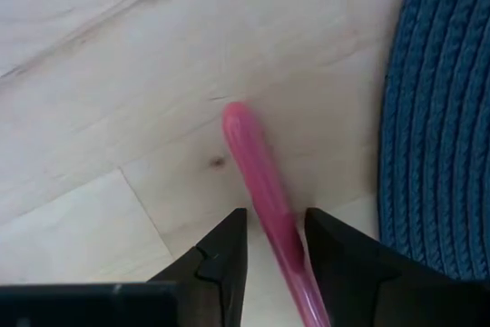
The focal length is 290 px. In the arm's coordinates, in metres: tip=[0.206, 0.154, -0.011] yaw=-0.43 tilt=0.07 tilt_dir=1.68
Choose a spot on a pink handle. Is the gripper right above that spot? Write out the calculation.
Pink handle: pixel (263, 185)
Spot straight below the gripper: (274, 217)
Gap right in the picture ~ -0.004 m
Gap up in the picture ~ 0.014 m
Picture right, in the arm's axes = (cos(yaw), sin(yaw)) = (cos(-0.43), sin(-0.43)) = (0.909, -0.417)
Picture up, in the arm's axes = (-sin(yaw), cos(yaw)) = (0.417, 0.909)
Move = gap right * picture right + gap up * picture up = -0.004 * (0.909, -0.417) + 0.014 * (0.417, 0.909) = (0.002, 0.014) m
New position = tip + move = (0.206, 0.154) + (0.002, 0.014) = (0.208, 0.168) m
Distance to move = sqrt(0.002**2 + 0.014**2) = 0.014 m
Lined up (within 0.02 m)? 0.014 < 0.02, so yes
